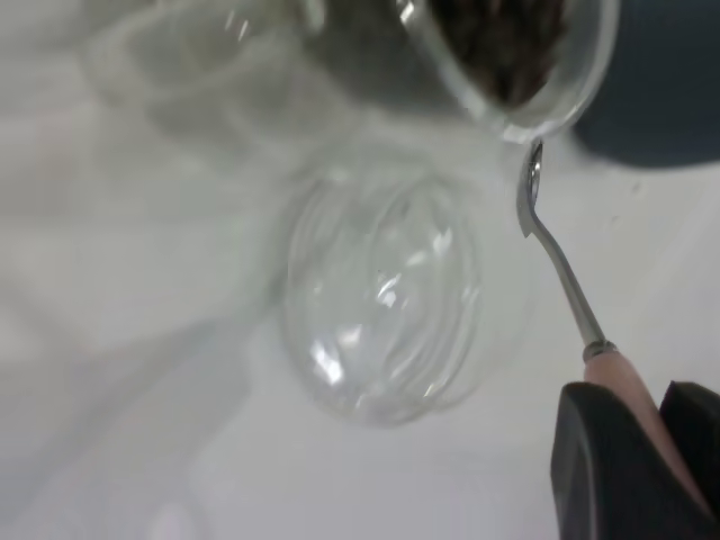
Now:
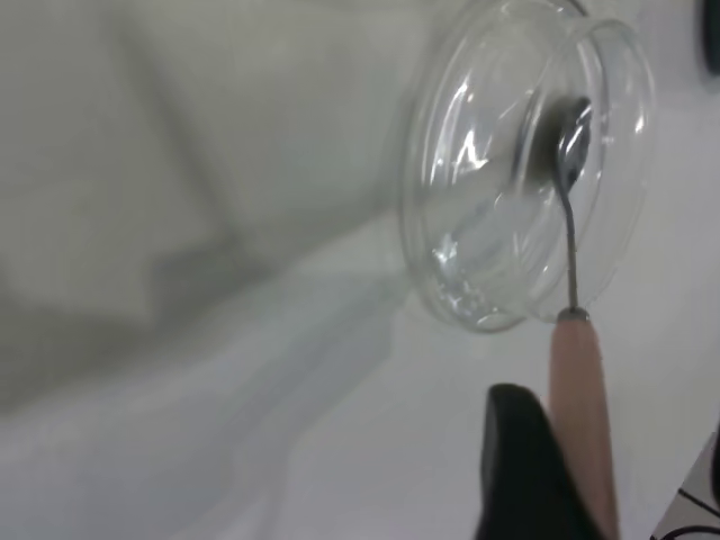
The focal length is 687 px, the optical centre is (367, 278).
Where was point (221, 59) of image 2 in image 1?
[121, 279]
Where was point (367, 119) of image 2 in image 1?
[256, 286]
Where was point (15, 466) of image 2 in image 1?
out of view
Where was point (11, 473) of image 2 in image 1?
out of view
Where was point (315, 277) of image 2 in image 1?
[233, 415]
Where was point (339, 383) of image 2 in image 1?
[274, 495]
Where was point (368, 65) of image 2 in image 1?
[248, 248]
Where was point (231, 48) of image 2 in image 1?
[128, 269]
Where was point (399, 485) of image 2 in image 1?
out of view
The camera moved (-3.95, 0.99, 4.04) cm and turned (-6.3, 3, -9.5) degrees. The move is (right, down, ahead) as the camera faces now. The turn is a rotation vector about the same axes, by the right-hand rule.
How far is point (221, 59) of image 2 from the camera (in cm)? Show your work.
Match in image 1: (121, 279)
Lens distortion: small
With the camera's turn undone = (121, 279) rotated by (6.3, -3, 9.5) degrees = (87, 158)
Parallax in x = 87 − 221 = -134 px
Pixels from centre = 87 − 367 = -280 px
Depth = (focal length × move right − pixels from centre × move ahead) ÷ parallax = (687 × (-3.95) − (-280) × 4.04) ÷ (-134) = (-2713.65 − (-1131.2)) ÷ (-134) = -1582.45 ÷ (-134) = 11.8 cm
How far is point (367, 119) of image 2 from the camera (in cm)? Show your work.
Match in image 1: (256, 286)
Lens distortion: small
With the camera's turn undone = (256, 286) rotated by (6.3, -3, 9.5) degrees = (225, 188)
Parallax in x = 225 − 367 = -142 px
Pixels from centre = 225 − 367 = -142 px
Depth = (focal length × move right − pixels from centre × move ahead) ÷ parallax = (687 × (-3.95) − (-142) × 4.04) ÷ (-142) = (-2713.65 − (-573.68)) ÷ (-142) = -2139.97 ÷ (-142) = 15.1 cm
